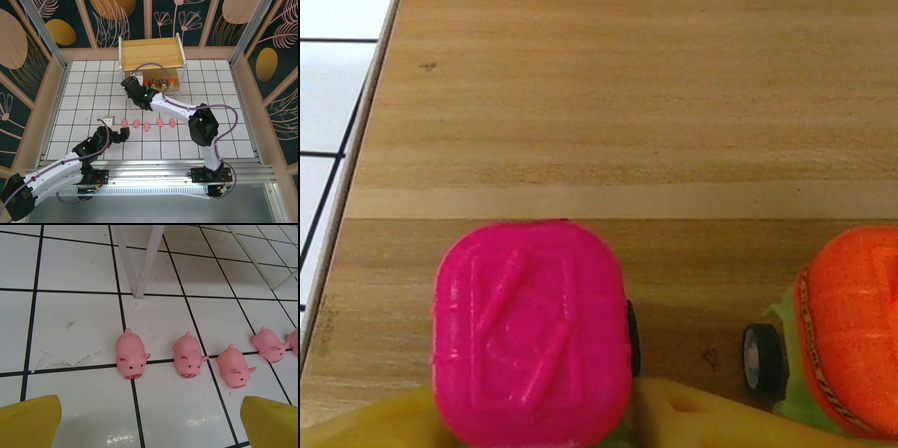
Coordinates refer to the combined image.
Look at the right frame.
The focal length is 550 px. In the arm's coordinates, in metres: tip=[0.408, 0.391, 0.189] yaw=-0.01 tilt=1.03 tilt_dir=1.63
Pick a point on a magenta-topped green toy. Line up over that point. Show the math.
Magenta-topped green toy: pixel (531, 333)
Where the gripper would land: (545, 409)
Gap right in the image ≈ 0.002 m
Gap up in the image ≈ 0.002 m
Image right, in the arm's axes = (cos(yaw), sin(yaw)) = (cos(-0.01), sin(-0.01)) = (1.000, -0.010)
Image up, in the arm's axes = (-sin(yaw), cos(yaw)) = (0.010, 1.000)
Move = gap right · image right + gap up · image up = 0.002 · (1.000, -0.010) + 0.002 · (0.010, 1.000) = (0.002, 0.002) m
New position = tip + move = (0.408, 0.391) + (0.002, 0.002) = (0.410, 0.393) m
Distance to move = √(0.002² + 0.002²) = 0.003 m
Already lined up (within 0.02 m)? 0.003 < 0.02, so yes
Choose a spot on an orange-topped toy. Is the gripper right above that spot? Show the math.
Orange-topped toy: pixel (894, 333)
Where the gripper would land: (545, 409)
Gap right in the image ≈ 0.049 m
Gap up in the image ≈ 0.003 m
Image right, in the arm's axes = (cos(yaw), sin(yaw)) = (cos(-0.01), sin(-0.01)) = (1.000, -0.010)
Image up, in the arm's axes = (-sin(yaw), cos(yaw)) = (0.010, 1.000)
Move = gap right · image right + gap up · image up = 0.049 · (1.000, -0.010) + 0.003 · (0.010, 1.000) = (0.049, 0.003) m
New position = tip + move = (0.408, 0.391) + (0.049, 0.003) = (0.457, 0.394) m
Distance to move = √(0.049² + 0.003²) = 0.049 m
Lined up (within 0.02 m)? 0.049 ≥ 0.02, so no
